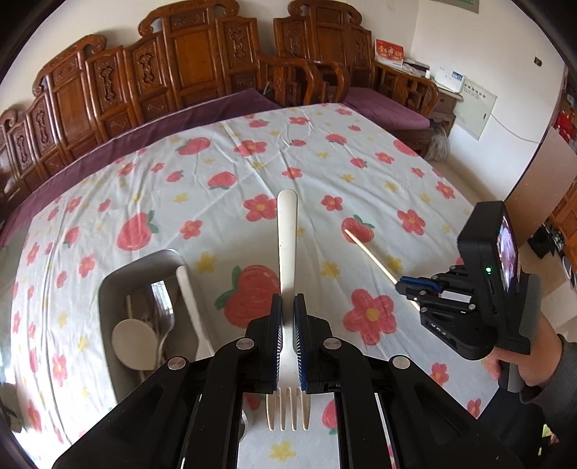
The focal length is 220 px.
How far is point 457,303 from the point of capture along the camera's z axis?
0.522 ft

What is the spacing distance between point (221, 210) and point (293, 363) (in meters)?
0.263

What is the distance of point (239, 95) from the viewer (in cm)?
91.3

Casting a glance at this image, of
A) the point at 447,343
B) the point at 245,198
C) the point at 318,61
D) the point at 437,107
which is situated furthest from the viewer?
the point at 437,107

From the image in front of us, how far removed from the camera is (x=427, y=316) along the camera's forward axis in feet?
0.565

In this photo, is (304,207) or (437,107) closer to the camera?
(304,207)

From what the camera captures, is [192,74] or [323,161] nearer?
[323,161]

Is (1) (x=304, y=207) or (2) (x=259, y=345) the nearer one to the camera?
(2) (x=259, y=345)

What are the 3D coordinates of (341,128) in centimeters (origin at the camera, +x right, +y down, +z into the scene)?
(13.5, -29.8, 49.8)

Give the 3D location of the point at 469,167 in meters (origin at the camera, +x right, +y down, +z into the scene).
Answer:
(1.437, -0.615, 1.235)

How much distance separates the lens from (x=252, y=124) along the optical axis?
1.618ft

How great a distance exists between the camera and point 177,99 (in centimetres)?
83.7

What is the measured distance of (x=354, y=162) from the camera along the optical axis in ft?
1.339

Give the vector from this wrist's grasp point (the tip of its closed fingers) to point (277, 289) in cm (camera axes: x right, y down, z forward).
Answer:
(-1.2, 1.6, 12.6)

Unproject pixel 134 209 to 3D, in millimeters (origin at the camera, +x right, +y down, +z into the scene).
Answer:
(-274, -64, 324)

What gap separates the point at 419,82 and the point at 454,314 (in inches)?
53.62

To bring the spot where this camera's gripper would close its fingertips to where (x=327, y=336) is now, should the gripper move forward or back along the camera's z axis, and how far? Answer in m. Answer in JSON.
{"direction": "back", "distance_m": 0.045}

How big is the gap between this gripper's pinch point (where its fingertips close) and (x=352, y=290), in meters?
0.149

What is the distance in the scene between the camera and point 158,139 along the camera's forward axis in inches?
27.02

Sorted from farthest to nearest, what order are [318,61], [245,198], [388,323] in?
1. [318,61]
2. [245,198]
3. [388,323]

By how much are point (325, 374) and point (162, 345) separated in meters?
0.199

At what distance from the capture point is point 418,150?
1.038 meters

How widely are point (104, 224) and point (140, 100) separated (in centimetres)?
90.4

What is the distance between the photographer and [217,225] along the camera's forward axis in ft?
1.004

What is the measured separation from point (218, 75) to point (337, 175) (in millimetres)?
981

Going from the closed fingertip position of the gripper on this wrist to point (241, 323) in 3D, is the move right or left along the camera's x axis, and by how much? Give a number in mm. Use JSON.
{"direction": "left", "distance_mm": 52}

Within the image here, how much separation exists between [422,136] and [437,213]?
0.927 metres
